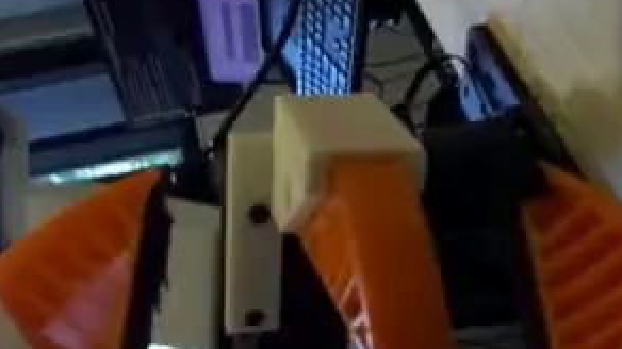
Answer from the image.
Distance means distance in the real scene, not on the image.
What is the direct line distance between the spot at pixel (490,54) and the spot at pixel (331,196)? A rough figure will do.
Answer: Around 34 centimeters.
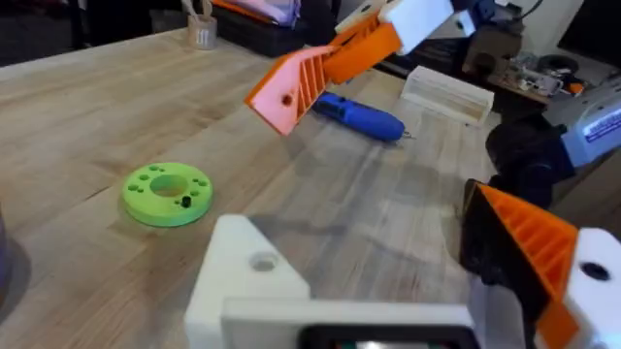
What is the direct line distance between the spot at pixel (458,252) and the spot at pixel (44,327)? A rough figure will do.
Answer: Around 41 centimeters.
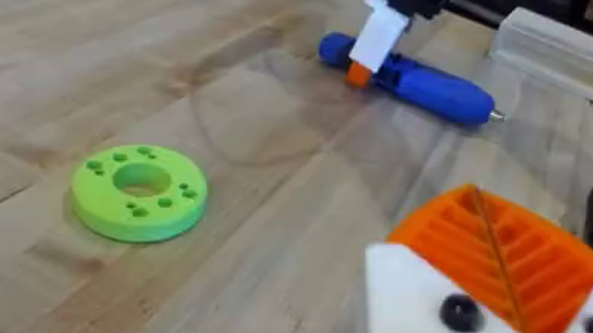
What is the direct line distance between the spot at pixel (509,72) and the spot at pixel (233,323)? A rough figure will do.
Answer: Around 58 centimeters.
